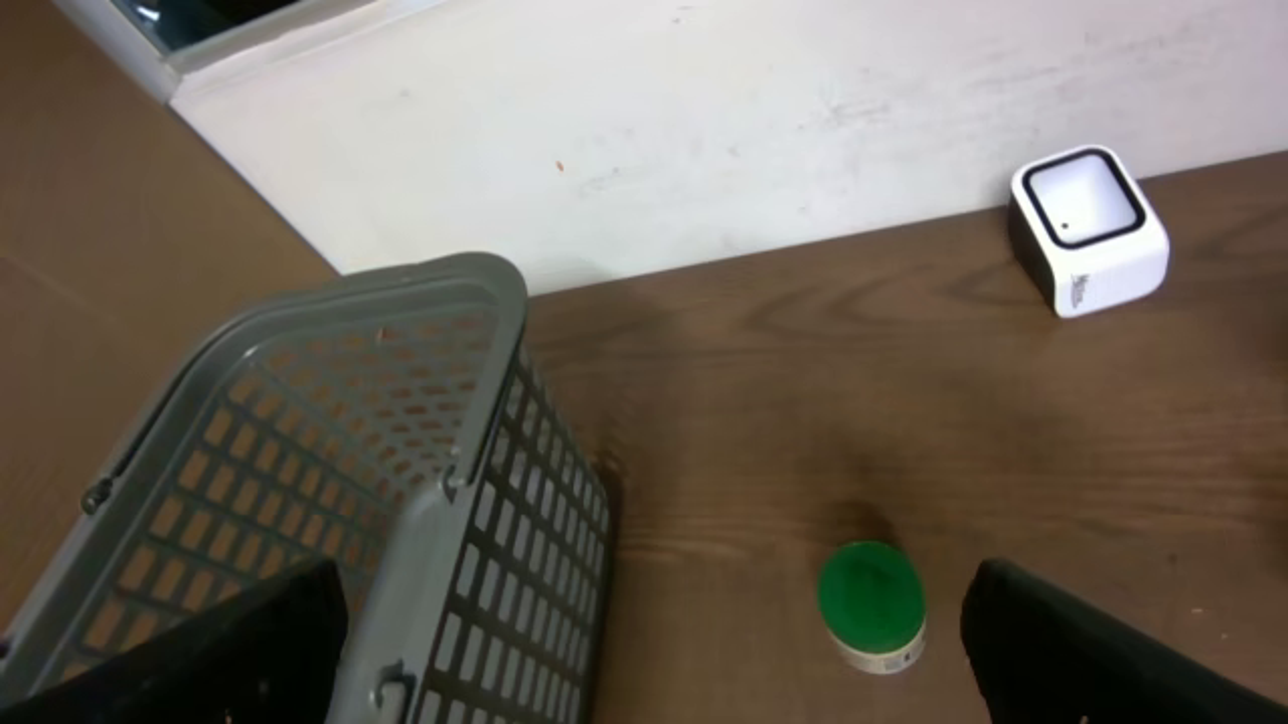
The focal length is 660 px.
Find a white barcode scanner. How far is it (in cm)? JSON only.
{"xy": [1089, 238], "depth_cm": 52.8}
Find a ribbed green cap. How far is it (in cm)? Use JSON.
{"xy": [870, 584], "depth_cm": 41.5}
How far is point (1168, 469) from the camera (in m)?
0.468
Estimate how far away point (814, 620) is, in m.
0.491
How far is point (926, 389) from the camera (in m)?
0.570
